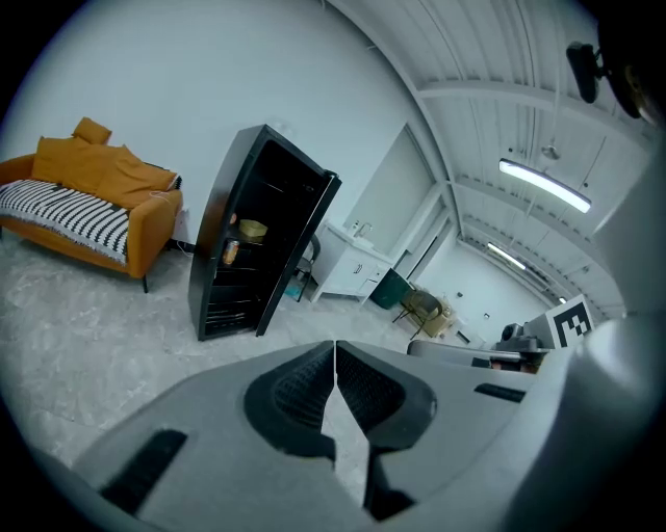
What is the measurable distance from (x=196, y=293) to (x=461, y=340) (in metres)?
5.98

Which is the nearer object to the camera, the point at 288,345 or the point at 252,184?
the point at 252,184

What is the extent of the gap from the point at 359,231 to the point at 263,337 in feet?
5.39

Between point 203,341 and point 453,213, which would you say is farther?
point 453,213

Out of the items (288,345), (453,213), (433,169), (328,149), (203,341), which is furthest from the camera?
(453,213)

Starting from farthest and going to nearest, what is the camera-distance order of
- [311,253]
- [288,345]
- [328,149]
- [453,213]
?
1. [453,213]
2. [311,253]
3. [328,149]
4. [288,345]

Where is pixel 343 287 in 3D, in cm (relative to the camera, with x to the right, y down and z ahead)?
(12.9, 25.0, 181.6)

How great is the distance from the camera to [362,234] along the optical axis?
205.7cm

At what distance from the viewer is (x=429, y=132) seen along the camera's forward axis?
5.756 ft

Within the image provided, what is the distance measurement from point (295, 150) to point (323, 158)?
994 mm

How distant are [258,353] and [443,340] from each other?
3.73 meters

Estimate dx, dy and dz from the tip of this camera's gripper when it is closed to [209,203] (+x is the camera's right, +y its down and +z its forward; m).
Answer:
(-0.585, -0.349, 0.486)

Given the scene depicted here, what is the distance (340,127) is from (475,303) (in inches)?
241.59

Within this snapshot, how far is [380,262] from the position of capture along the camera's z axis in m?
1.93

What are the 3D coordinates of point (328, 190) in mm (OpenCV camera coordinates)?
(-21, -341, 666)

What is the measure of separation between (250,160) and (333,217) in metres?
1.41

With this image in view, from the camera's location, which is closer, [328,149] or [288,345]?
[288,345]

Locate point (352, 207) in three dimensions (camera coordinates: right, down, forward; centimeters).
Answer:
(23.7, -72.2, 184.5)

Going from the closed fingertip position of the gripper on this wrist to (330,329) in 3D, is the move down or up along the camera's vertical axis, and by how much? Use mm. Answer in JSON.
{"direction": "down", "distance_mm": 558}

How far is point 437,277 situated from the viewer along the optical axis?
502.3cm

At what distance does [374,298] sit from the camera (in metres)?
2.72

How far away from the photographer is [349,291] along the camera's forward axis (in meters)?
1.93

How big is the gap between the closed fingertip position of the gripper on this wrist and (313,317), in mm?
1444

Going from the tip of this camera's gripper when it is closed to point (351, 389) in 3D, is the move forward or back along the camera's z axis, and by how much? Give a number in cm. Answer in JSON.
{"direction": "back", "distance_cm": 2.4}

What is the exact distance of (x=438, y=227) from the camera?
3.52 metres

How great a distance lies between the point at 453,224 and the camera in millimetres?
3965

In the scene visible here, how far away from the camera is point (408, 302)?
2.72 meters
